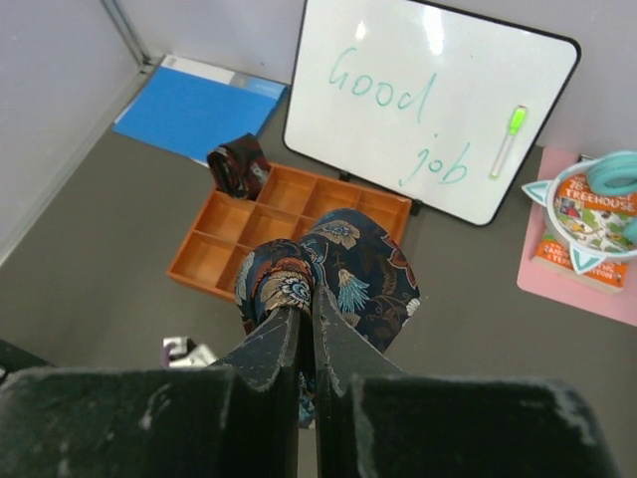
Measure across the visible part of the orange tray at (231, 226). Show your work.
Real size ≈ 36.4 cm
Edge pixels: (174, 259), (373, 189)
Size in pixels = √((373 − 174)² + (259 − 189)²) = 211 px
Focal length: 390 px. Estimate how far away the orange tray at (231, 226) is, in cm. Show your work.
Depth = focal length × real size / size in pixels = 390 × 36.4 / 211 = 67.3 cm
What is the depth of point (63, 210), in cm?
77.2
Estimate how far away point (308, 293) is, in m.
0.126
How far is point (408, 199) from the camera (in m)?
0.705
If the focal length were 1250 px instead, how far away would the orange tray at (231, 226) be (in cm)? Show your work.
Depth = focal length × real size / size in pixels = 1250 × 36.4 / 211 = 215.6 cm
